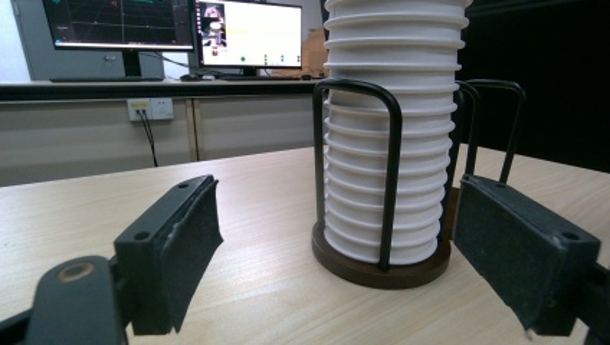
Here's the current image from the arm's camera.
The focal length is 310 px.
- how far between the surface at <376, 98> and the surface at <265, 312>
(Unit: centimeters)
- Around 14.4 cm.
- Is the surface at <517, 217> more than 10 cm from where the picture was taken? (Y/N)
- N
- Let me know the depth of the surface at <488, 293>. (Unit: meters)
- Looks like 0.205 m.
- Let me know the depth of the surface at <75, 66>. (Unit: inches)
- I'd say 139.3 in.
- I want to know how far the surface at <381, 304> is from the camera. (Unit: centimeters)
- 19.5 cm from the camera.
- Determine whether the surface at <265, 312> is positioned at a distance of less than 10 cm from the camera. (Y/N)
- N
